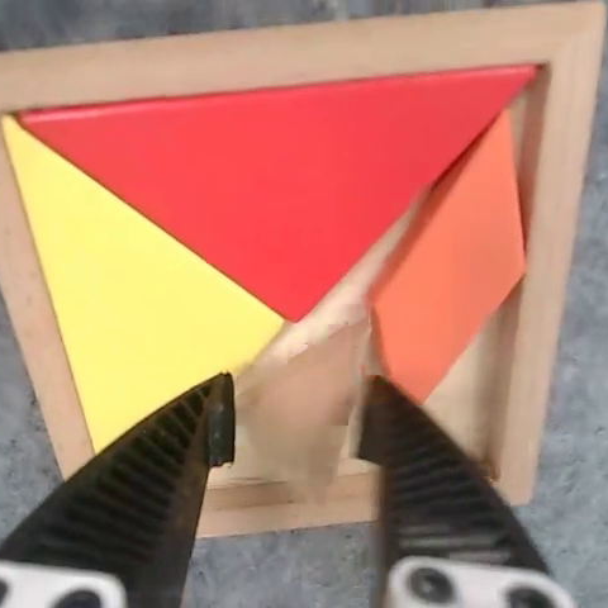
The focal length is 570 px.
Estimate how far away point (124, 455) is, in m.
0.10
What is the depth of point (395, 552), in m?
0.08
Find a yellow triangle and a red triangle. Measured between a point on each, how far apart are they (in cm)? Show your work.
Yellow triangle: at (153, 322), depth ~ 12.6 cm
Red triangle: at (276, 183), depth ~ 11.4 cm
Gap in the image plane ~ 3.9 cm
Depth gap = 12.6 - 11.4 = 1.2 cm
Total distance = sqrt(gap in the image plane**2 + depth gap**2) = sqrt(3.9**2 + 1.2**2) = 4.1 cm
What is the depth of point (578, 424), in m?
0.16
